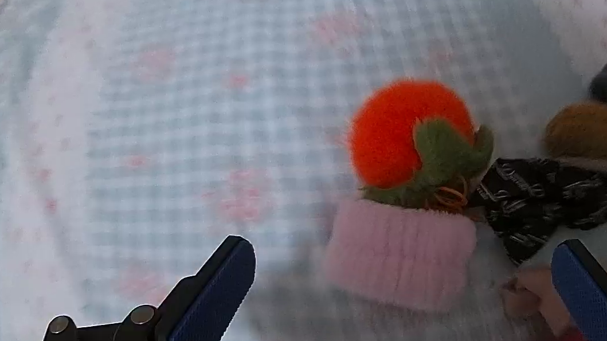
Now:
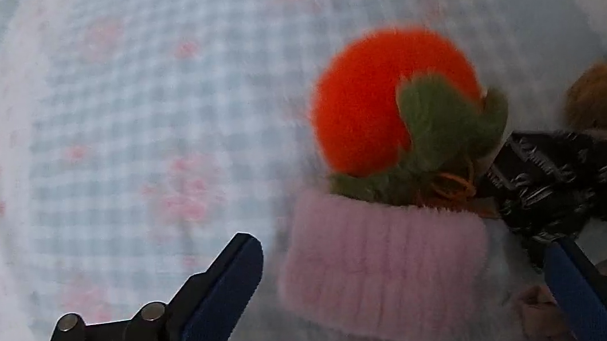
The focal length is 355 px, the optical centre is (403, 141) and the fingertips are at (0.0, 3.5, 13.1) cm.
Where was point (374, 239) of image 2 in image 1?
[394, 232]
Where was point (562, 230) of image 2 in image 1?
[533, 233]
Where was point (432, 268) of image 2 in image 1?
[435, 254]
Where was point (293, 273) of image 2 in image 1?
[334, 255]
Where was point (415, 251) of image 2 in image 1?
[423, 242]
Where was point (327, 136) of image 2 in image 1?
[360, 159]
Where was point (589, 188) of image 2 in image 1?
[556, 202]
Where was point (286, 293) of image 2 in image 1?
[328, 270]
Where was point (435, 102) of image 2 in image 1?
[440, 138]
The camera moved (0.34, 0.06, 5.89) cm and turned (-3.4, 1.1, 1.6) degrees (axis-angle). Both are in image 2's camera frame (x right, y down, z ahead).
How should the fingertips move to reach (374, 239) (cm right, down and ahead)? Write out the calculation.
In image 1: (394, 232)
Lens distortion: small
With the camera's turn undone = (394, 232) rotated by (3.4, -1.1, -1.6) degrees = (390, 210)
Parallax in y = 210 − 239 = -29 px
Pixels from centre = 210 − 141 = 69 px
Depth = (focal length × move down − pixels from centre × move ahead) ÷ parallax = (355 × 0.06 − 69 × 5.89) ÷ (-29) = (21.3 − 406.41) ÷ (-29) = -385.11 ÷ (-29) = 13.3 cm
Right of the camera = (x − centre x) × depth ÷ focal length = (374 − 403) × 13.3 ÷ 355 = -1.1 cm
Down from the camera = (y − centre y) × depth ÷ focal length = (239 − 141) × 13.3 ÷ 355 = 3.7 cm
Offset = (right, down, depth) − fingertips = (-1.1, 3.7, 13.3) − (0.0, 3.5, 13.1) = (-1.1, 0.2, 0.2) cm
Between the fingers? yes
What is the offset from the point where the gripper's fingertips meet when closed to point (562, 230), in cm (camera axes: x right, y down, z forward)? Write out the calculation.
In image 1: (533, 233)
Lens distortion: too large to triangulate
Depth by eye ≈ 15.5 cm
Right of the camera ≈ 7.6 cm
Down from the camera ≈ 4.3 cm
Offset = (right, down, depth) − fingertips = (7.6, 4.3, 15.5) − (0.0, 3.5, 13.1) = (7.6, 0.8, 2.4) cm
Between the fingers? no
